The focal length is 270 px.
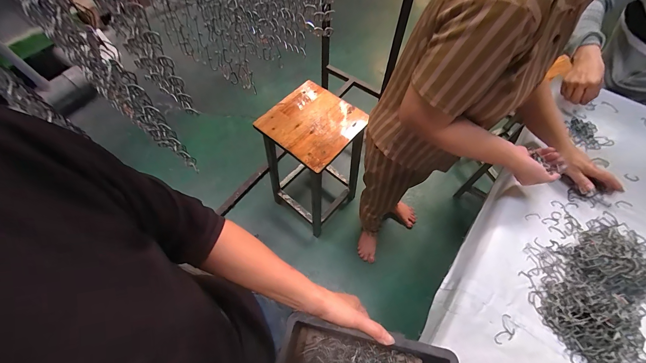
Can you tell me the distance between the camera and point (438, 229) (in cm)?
138.4

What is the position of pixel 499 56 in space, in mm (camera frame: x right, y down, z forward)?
(244, -172, 379)

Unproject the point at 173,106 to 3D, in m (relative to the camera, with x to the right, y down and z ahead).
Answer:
(-0.871, -0.437, 1.590)

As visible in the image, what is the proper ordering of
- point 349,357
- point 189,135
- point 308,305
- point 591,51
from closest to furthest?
point 308,305 → point 349,357 → point 591,51 → point 189,135

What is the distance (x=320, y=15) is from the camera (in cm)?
77.3

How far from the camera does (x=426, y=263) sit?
1293 mm

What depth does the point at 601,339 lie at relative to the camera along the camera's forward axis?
0.472 metres

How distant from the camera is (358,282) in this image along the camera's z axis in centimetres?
129.2

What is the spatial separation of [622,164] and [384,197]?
1.978 ft

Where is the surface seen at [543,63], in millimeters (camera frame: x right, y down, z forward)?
(387, -207, 481)

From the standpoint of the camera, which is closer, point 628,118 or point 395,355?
point 395,355

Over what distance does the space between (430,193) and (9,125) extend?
61.71 inches

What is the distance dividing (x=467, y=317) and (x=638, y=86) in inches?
36.16

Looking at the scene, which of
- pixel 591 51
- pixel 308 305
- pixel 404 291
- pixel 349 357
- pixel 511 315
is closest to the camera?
pixel 308 305

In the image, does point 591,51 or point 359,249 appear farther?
point 359,249

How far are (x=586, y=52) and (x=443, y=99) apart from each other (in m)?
0.578

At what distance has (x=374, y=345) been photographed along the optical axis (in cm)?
46.9

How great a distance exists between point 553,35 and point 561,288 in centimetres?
45.6

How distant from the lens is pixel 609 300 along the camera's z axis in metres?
0.477

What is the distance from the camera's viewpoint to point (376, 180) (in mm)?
852

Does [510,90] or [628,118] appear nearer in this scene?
[510,90]

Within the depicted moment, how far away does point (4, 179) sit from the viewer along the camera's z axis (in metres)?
0.145

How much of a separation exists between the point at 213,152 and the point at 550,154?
57.94 inches
